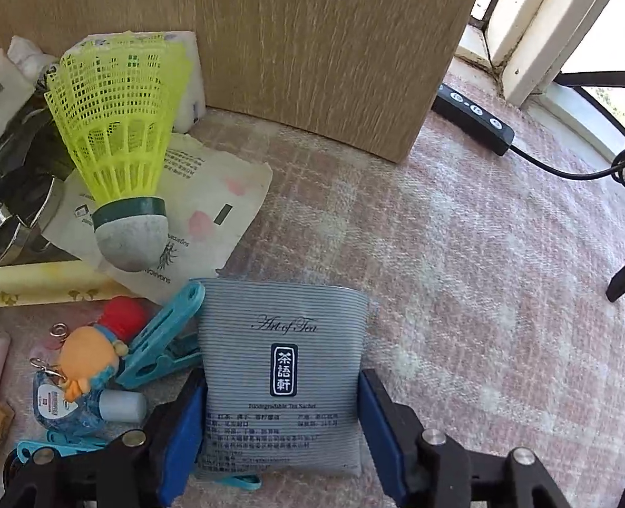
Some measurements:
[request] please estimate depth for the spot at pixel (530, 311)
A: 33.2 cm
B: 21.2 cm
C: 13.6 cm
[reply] C
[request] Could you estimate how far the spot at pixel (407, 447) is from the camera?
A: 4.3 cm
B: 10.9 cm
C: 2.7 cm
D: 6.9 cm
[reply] D
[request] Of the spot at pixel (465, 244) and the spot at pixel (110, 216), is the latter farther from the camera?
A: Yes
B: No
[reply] B
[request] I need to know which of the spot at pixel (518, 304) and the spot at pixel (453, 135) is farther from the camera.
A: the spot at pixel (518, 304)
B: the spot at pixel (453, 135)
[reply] B
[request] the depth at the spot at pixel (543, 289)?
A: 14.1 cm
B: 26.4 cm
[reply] A
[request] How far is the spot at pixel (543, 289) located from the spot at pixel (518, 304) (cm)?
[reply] 2.3 cm
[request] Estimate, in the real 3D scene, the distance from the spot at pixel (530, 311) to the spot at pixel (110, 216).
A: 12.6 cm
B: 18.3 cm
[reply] B
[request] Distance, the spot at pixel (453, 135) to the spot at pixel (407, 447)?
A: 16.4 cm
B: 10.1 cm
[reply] A
